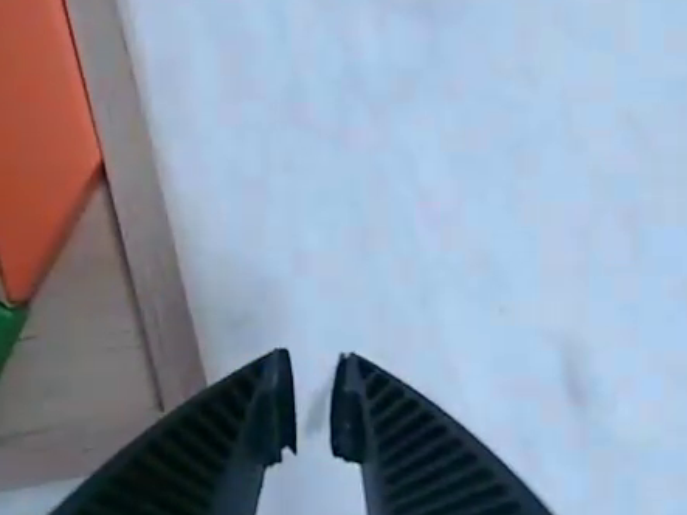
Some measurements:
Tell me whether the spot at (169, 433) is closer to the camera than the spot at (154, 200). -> yes
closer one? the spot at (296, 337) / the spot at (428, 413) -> spot at (428, 413)
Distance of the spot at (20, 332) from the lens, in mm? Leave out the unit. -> 154
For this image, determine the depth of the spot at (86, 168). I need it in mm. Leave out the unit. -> 145
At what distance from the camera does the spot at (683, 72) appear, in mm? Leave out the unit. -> 152
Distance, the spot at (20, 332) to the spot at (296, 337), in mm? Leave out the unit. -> 62
